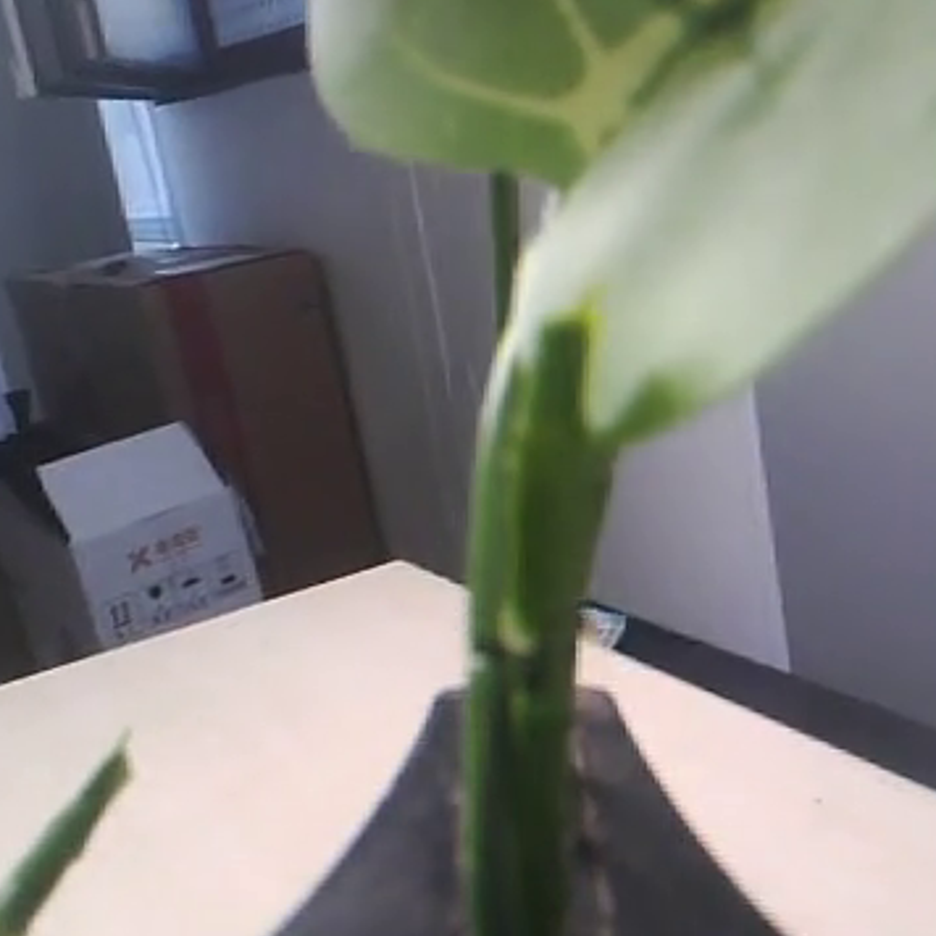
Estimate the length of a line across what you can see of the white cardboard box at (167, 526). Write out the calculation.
Real size ~ 22.9 cm
Edge pixels: (72, 557), (237, 505)
Apparent size = sqrt((237 - 72)**2 + (557 - 505)**2) = 173 px
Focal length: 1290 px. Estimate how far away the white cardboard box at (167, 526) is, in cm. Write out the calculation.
Depth = focal length * real size / apparent size = 1290 * 22.9 / 173 = 170.8 cm
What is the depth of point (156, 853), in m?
0.612
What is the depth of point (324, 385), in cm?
195.8
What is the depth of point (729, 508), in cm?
126.2
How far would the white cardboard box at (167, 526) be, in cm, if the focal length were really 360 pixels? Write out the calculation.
Depth = focal length * real size / apparent size = 360 * 22.9 / 173 = 47.7 cm
